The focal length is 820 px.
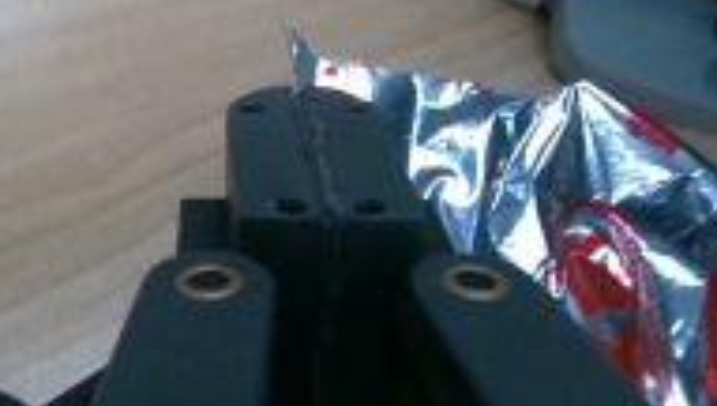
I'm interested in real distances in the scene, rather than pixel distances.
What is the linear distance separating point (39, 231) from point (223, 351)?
122 millimetres

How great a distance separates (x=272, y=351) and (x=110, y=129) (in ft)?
0.47

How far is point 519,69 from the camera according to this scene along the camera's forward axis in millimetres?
258

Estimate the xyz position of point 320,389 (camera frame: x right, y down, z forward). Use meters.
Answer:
(-0.005, 0.021, 0.092)

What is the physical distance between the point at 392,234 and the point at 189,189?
11.4 centimetres

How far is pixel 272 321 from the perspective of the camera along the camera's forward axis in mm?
74

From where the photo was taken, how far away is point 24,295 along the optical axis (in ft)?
0.54

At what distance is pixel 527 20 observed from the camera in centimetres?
27.6

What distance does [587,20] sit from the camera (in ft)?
0.85

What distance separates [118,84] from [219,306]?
0.15 meters

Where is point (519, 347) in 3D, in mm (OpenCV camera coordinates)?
(13, 12, 72)

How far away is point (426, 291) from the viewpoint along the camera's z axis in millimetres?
80

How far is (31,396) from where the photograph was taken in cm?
15.1

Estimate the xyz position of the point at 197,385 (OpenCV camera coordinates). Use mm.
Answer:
(-13, 14, 63)

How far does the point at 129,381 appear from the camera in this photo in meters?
0.06

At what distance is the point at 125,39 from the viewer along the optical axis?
220 mm
